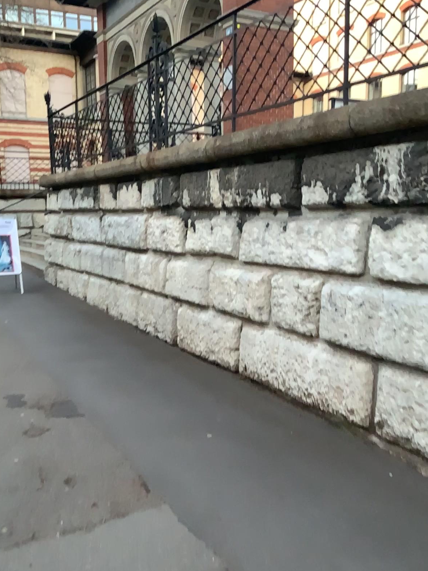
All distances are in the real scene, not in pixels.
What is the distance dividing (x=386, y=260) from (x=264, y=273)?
1222 mm

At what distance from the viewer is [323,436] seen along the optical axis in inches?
141

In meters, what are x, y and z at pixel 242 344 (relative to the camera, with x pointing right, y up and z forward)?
(0.23, -0.47, 4.64)

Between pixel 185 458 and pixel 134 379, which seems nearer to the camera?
pixel 185 458

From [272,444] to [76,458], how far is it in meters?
1.15

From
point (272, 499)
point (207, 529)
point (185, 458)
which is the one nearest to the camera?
point (207, 529)

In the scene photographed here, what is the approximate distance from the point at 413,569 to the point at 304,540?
45cm

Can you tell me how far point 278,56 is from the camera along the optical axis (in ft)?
14.1

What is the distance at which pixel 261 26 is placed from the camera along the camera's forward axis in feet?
14.8

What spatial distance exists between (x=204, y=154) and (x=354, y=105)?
5.89ft

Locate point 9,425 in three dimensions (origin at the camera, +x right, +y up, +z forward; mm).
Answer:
(-1328, -909, 3726)

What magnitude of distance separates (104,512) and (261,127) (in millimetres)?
2889

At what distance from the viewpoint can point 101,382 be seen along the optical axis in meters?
4.59

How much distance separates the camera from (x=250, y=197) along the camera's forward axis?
456 centimetres

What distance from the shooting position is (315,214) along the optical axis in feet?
12.8

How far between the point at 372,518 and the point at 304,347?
1459 millimetres

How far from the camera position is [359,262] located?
356 centimetres

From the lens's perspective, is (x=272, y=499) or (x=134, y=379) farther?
(x=134, y=379)

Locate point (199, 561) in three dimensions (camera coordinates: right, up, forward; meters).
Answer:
(-0.06, -1.13, 2.36)

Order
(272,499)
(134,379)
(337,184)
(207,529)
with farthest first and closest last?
(134,379) > (337,184) > (272,499) > (207,529)

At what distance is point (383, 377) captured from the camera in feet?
11.1

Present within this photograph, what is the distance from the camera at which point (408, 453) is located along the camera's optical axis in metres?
3.22
